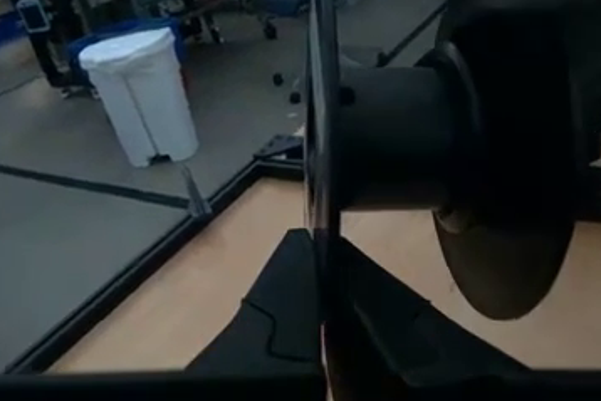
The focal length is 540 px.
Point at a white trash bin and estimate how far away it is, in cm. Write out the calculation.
Location: (130, 64)
Opposite edges: (107, 108), (184, 90)
Size in the image = sqrt((184 - 107)^2 + (108 - 90)^2) = 79 px
Physical size: about 37.6 cm
Depth = focal length * physical size / size in the image = 540 * 37.6 / 79 = 257.0 cm
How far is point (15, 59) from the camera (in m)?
5.04
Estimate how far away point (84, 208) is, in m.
2.50
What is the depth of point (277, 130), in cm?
277.8
